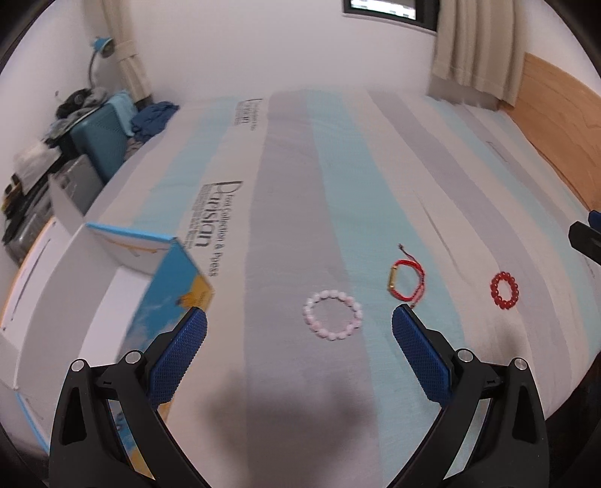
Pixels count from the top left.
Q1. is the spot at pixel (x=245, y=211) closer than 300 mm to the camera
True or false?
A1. false

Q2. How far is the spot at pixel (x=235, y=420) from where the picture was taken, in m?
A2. 0.200 m

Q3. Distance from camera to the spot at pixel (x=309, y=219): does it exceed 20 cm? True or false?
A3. true

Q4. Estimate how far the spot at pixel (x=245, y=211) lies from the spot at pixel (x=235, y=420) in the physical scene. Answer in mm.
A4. 355 mm

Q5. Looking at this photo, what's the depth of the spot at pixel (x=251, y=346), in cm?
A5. 26.2 cm

